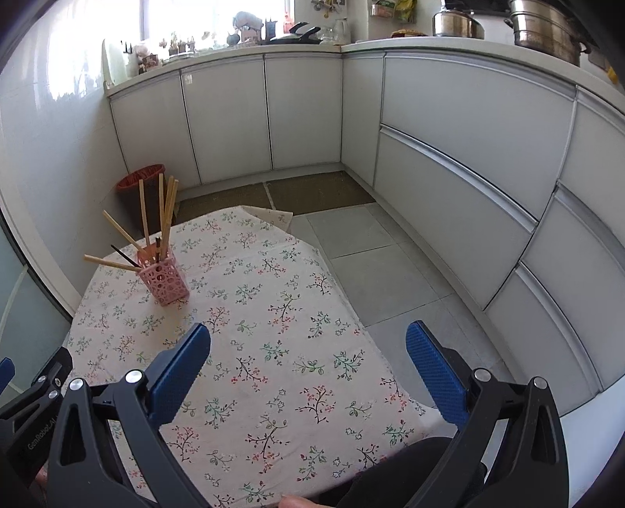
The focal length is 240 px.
point (491,251) distance from lens (millimeters) = 512
point (302,307) vs point (343,414) farther = point (302,307)
point (247,290) vs point (193,354) nearer = point (193,354)
point (146,266) observed depth (millimeters) = 362
distance camera to point (388,183) (millimeters) = 952
straight-line distance point (146,266) to point (388,183) (millimeters) = 929
